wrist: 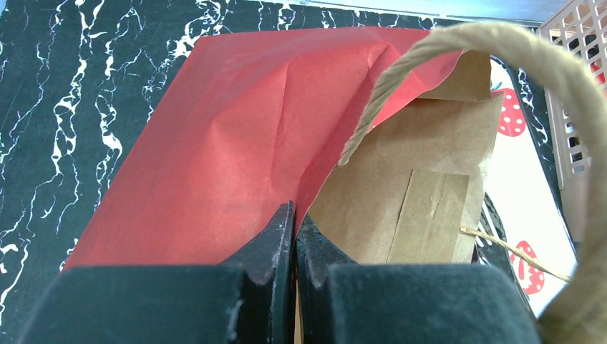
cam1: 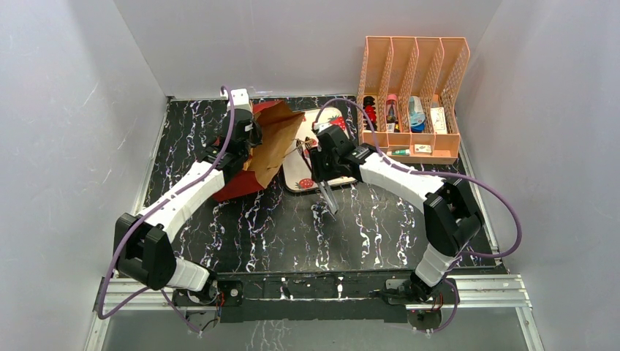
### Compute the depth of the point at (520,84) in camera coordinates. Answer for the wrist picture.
Around 43.5cm.

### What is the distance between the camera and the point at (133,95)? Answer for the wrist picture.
Close to 38.7cm.

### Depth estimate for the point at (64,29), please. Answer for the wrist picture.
The depth is 40.6cm.

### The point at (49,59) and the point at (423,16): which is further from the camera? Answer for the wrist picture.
The point at (423,16) is deeper.

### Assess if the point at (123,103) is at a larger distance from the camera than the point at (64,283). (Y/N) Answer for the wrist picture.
Y

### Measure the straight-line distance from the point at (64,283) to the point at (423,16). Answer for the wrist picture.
They're about 53.8cm apart.

